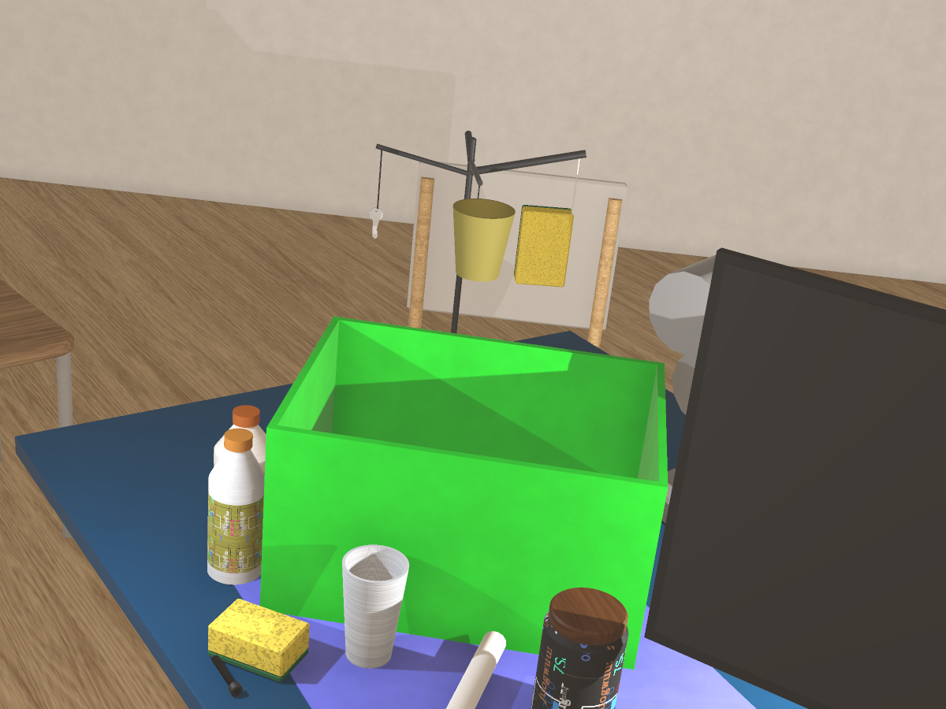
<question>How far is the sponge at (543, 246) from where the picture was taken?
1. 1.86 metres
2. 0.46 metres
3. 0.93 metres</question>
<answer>1</answer>
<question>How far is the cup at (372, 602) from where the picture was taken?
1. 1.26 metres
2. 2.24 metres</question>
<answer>1</answer>
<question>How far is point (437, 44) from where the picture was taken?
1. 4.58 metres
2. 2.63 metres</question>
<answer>1</answer>
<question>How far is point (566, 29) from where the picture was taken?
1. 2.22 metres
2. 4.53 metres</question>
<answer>2</answer>
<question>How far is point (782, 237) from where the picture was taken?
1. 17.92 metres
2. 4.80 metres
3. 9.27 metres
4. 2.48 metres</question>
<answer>2</answer>
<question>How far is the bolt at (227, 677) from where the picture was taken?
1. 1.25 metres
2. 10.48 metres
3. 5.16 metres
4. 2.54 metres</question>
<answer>1</answer>
